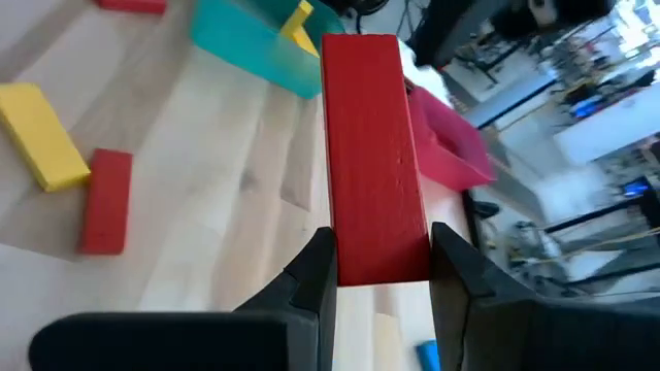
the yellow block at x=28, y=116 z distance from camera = 0.22 meters.
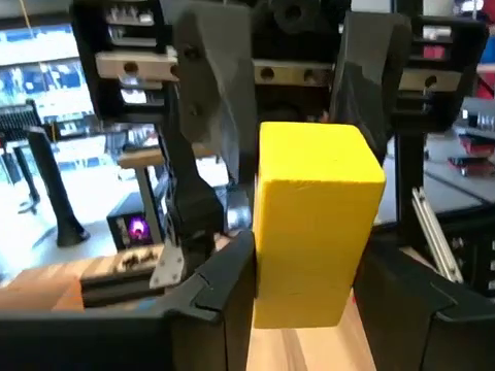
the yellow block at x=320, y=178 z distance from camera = 0.08 meters.
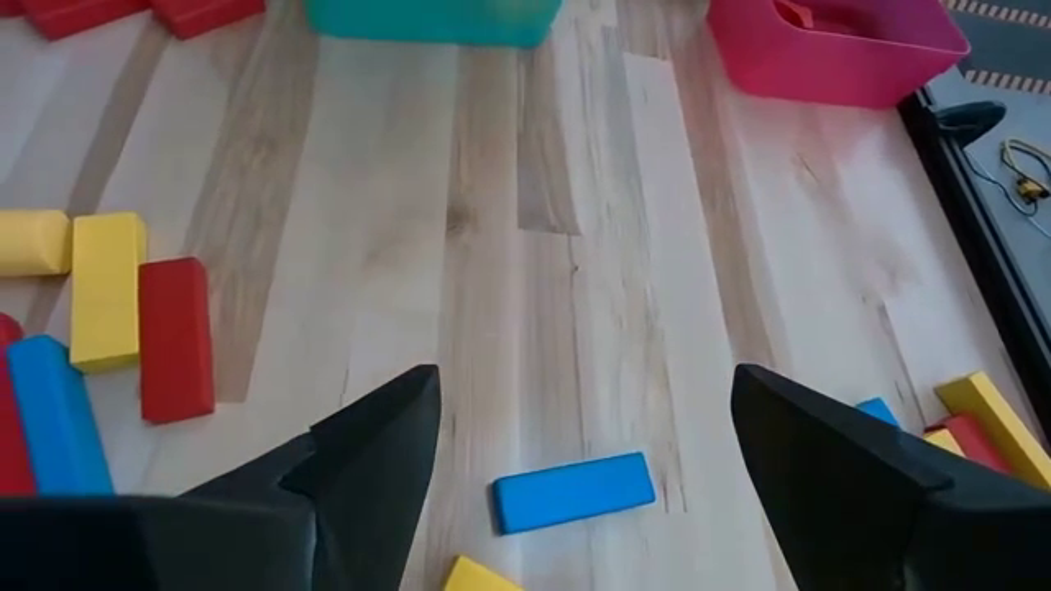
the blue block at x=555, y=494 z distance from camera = 0.25 meters.
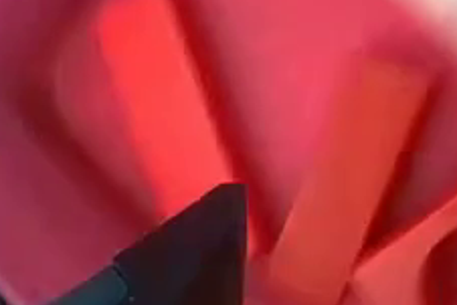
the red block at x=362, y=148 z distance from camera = 0.19 meters.
